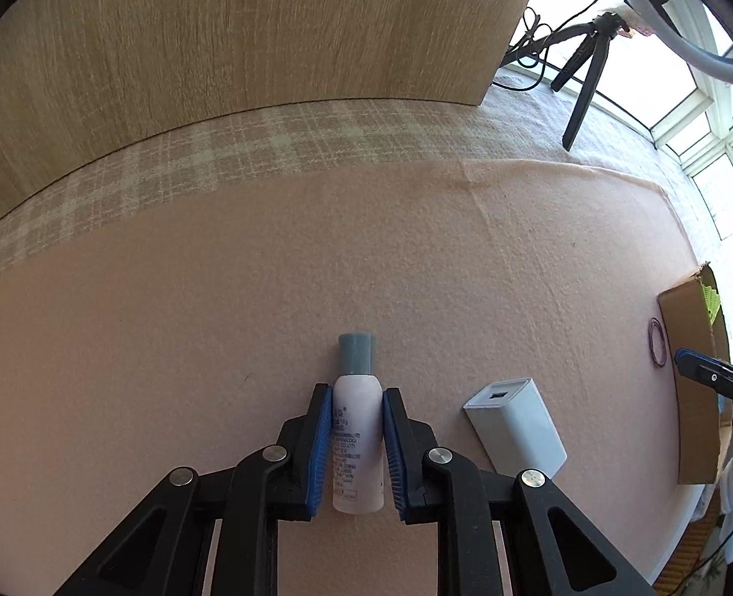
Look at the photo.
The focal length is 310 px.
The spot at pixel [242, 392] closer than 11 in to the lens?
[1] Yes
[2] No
[1] Yes
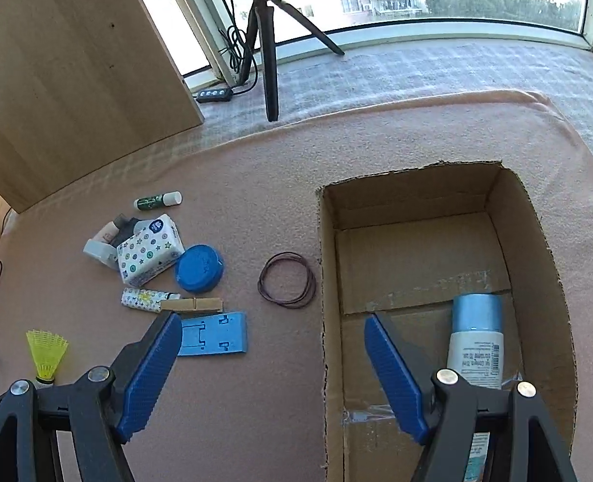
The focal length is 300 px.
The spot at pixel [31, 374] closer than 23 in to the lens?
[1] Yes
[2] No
[1] Yes
